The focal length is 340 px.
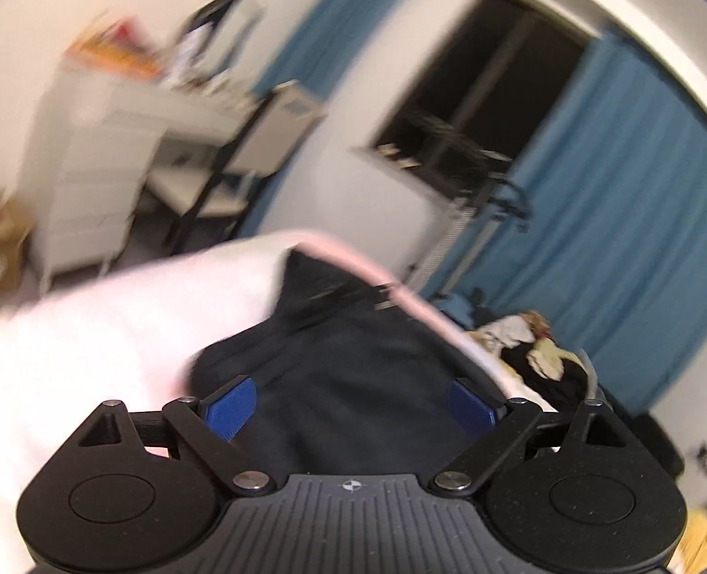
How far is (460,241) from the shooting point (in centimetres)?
147.2

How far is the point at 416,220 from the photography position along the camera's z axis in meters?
1.718

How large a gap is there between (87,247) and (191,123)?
0.555 meters

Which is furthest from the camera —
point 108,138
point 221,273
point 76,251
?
point 76,251

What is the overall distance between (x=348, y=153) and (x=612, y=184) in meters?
1.406

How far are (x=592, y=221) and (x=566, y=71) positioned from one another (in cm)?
86.3

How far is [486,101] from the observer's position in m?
1.548

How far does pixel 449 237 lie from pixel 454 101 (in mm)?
861

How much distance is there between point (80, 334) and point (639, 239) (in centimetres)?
207.8

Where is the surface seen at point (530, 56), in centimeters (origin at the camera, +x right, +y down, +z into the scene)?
(97.4, -128.7, 138.9)

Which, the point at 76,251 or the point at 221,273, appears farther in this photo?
the point at 76,251

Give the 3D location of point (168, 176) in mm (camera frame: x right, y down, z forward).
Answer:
(-708, -429, 1132)

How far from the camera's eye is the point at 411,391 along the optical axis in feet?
1.193

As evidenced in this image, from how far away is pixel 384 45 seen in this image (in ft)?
5.004

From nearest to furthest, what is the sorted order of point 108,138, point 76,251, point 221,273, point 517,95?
point 221,273
point 108,138
point 76,251
point 517,95

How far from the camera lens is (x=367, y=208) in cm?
177.4

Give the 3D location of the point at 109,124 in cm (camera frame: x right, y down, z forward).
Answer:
(-68.4, -46.7, 70.3)

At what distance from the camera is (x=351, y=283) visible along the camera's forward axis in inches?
18.82

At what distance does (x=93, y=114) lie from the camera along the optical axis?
2.110 feet

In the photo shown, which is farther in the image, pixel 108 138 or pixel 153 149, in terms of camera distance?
pixel 153 149

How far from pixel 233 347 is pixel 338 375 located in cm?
10.9

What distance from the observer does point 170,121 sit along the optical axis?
91.0 centimetres

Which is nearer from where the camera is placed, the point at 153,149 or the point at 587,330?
the point at 153,149
